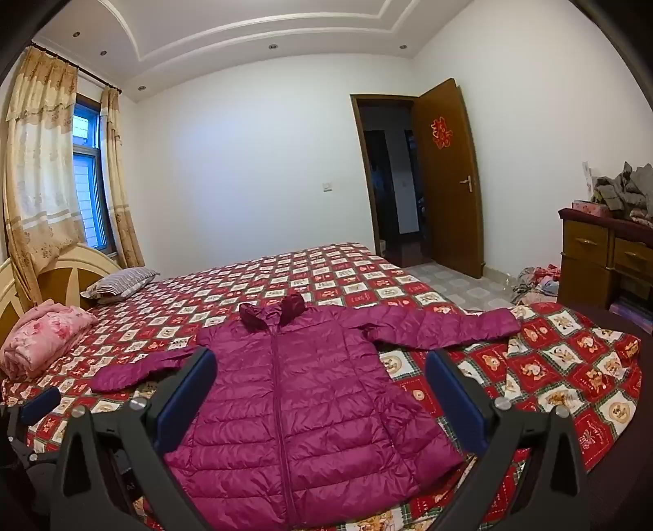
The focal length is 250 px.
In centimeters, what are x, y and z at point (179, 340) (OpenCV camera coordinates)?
(-43.1, 18.9, 67.1)

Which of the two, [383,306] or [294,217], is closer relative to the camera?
[383,306]

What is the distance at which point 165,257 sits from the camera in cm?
229.8

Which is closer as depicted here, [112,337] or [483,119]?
[112,337]

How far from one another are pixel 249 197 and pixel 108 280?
1539 mm

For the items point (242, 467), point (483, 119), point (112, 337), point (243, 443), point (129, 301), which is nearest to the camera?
point (242, 467)

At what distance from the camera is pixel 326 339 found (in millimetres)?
543

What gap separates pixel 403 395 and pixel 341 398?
0.320ft

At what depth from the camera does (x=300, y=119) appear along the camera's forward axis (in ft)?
7.123

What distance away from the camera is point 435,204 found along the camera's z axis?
2.580m

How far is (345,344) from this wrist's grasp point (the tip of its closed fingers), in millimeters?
394

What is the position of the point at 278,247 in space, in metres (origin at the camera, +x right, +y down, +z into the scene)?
(-0.413, -0.317, 2.500)

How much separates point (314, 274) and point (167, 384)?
1.007m

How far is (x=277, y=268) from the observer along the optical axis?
1300mm

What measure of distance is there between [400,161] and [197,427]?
14.912 feet

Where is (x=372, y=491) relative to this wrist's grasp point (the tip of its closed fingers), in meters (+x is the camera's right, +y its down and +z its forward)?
(0.061, 0.216, 0.084)

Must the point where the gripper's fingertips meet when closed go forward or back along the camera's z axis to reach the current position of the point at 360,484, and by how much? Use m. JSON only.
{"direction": "forward", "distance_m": 0.096}

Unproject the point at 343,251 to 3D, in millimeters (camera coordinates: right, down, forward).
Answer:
(131, -152, 1387)

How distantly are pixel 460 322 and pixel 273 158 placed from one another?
231.7cm

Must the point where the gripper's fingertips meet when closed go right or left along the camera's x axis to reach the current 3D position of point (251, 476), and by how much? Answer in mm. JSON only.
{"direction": "left", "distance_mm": 89}

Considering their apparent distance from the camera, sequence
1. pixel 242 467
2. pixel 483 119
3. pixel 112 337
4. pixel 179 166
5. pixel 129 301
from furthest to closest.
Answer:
pixel 179 166, pixel 483 119, pixel 129 301, pixel 112 337, pixel 242 467

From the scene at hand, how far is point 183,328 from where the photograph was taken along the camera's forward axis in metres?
0.750

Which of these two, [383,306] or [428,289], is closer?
[383,306]

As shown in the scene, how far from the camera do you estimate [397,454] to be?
0.257m

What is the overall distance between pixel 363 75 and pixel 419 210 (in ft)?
8.609

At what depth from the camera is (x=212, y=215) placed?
2292 mm

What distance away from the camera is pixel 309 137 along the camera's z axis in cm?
224.6
